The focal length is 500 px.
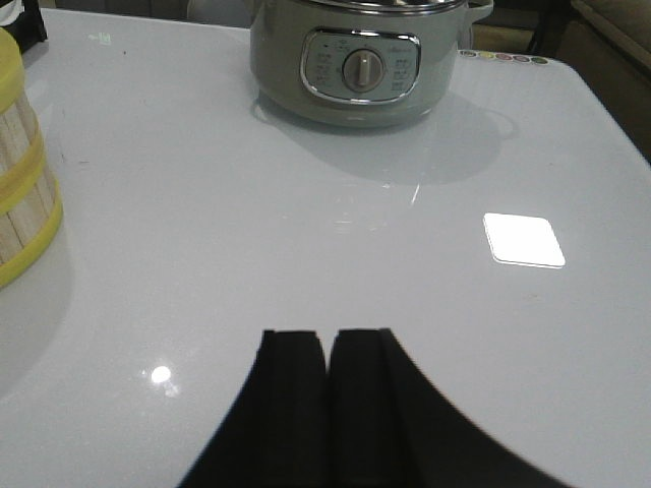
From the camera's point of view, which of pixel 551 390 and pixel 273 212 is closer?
pixel 551 390

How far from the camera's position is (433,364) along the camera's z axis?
348 millimetres

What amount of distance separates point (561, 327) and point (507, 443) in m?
0.12

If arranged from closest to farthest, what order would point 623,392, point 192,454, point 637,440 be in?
point 192,454
point 637,440
point 623,392

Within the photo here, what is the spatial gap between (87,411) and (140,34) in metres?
0.60

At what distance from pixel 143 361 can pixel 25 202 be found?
0.495 feet

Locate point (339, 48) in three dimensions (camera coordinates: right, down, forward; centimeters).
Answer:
(1.7, -18.0, 49.4)

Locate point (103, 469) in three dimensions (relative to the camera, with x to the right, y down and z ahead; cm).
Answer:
(-12.1, 13.2, 28.1)

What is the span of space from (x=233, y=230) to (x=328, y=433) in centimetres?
35.9

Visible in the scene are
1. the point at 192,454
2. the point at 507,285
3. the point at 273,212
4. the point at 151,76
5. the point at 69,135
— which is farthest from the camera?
the point at 151,76

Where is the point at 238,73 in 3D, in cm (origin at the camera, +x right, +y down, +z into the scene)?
(-11.2, -21.2, 67.2)

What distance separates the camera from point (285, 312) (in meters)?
0.37

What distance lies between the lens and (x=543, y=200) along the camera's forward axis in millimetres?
510

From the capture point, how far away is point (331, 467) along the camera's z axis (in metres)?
0.08

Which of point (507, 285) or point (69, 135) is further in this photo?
point (69, 135)

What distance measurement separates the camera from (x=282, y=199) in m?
0.47

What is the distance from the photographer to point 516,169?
1.811 feet

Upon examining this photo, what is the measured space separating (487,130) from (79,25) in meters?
0.60

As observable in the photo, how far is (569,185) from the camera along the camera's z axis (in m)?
0.54

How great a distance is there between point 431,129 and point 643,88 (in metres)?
0.91

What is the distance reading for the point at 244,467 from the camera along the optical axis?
0.07 metres

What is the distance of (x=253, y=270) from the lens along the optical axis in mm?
400

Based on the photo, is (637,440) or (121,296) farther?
(121,296)
